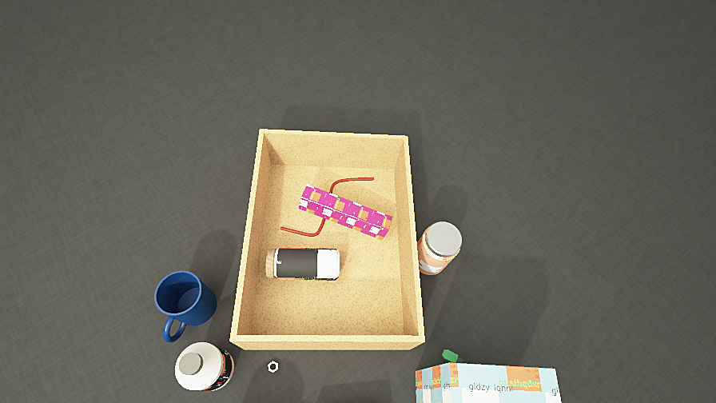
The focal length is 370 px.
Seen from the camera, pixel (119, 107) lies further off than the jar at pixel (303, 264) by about 0.201 metres.
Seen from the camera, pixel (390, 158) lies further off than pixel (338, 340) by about 0.251 metres.
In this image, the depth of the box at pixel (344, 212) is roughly 0.741 metres.
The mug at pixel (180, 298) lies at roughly 0.697 metres from the camera.
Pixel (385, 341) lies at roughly 0.583 metres from the camera.
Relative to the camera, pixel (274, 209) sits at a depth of 0.797 metres.
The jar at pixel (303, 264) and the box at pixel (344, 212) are 0.131 metres apart.
